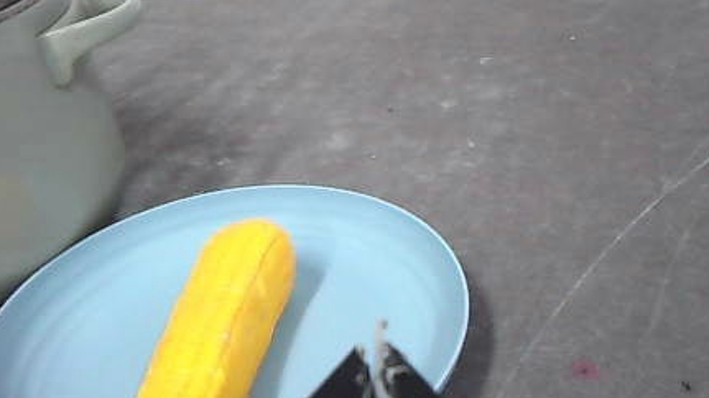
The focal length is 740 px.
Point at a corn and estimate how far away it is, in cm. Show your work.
Location: (216, 341)
Edges: (161, 332), (258, 371)
Span in the image = √((258 − 161)² + (371 − 332)²) = 105 px
True span ≈ 3.9 cm
Distance = focal length × true span / span in the image = 740 × 3.9 / 105 = 27.5 cm
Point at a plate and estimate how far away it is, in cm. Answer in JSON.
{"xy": [395, 265], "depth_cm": 35.1}
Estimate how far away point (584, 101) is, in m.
0.50
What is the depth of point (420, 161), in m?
0.45
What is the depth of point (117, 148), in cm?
39.7
